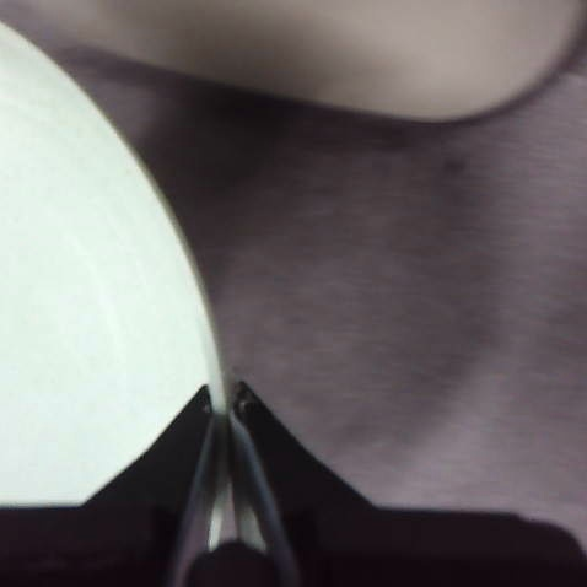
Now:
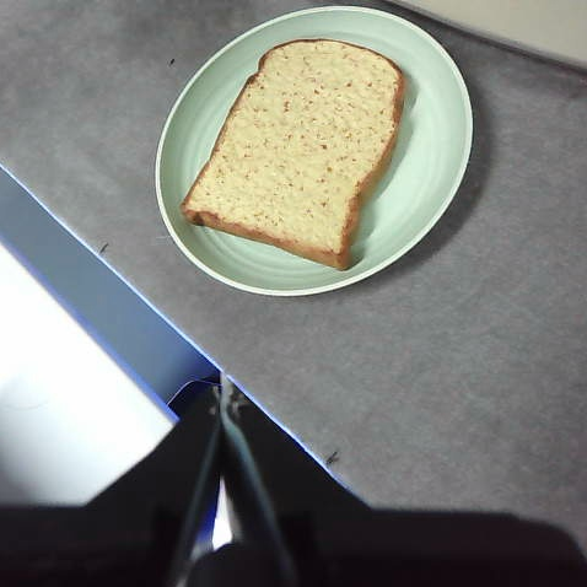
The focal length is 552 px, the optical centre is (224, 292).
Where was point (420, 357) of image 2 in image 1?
hidden
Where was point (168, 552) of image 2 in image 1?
on the gripper
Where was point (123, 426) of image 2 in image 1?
out of view
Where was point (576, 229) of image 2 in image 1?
[425, 343]
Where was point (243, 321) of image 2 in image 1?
hidden
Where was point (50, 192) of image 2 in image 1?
out of view
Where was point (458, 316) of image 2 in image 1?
hidden
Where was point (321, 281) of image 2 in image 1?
hidden
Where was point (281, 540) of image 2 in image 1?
on the gripper
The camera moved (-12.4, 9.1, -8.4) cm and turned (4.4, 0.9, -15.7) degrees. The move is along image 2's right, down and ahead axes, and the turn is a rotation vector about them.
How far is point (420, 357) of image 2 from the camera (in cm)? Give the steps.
Same point in image 1: hidden, so can't triangulate
Estimated depth ≈ 30.9 cm
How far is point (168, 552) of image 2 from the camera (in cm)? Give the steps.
Same point in image 1: it moves with the camera, so can't triangulate
Estimated depth ≈ 6.6 cm
